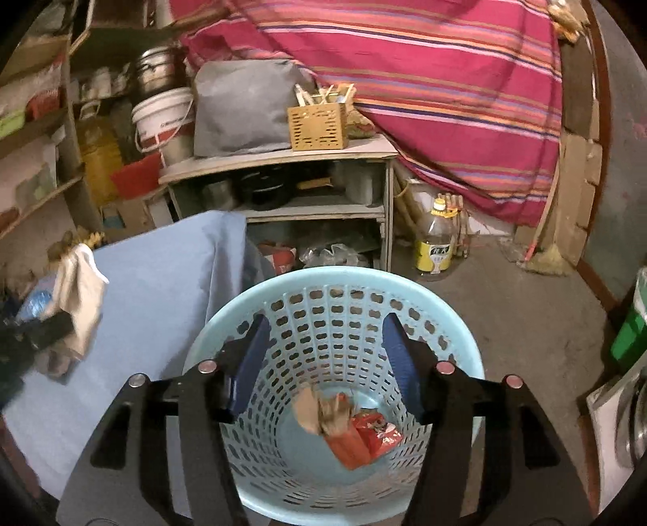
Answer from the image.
(1) Say which is nearer to the lens: the red wrapper at (x=364, y=436) or the oil bottle at (x=437, y=242).
Solution: the red wrapper
(2) Estimate how far from the lens the basket at (x=347, y=275) is. Answer in centimetres.
Solution: 28.0 centimeters
(3) Report the depth value at pixel (x=427, y=248). Answer in centimetres.
Solution: 92.2 centimeters
(4) Which is at a greater distance from the camera, pixel (x=389, y=387) or the striped red cloth at (x=445, y=101)?
Solution: the striped red cloth at (x=445, y=101)
(5) depth from camera for pixel (x=370, y=115)
Answer in centimetres.
Solution: 85.6 centimeters
(6) Give me the range from the camera to pixel (x=254, y=278). Answer in centimetres.
Solution: 44.1 centimeters
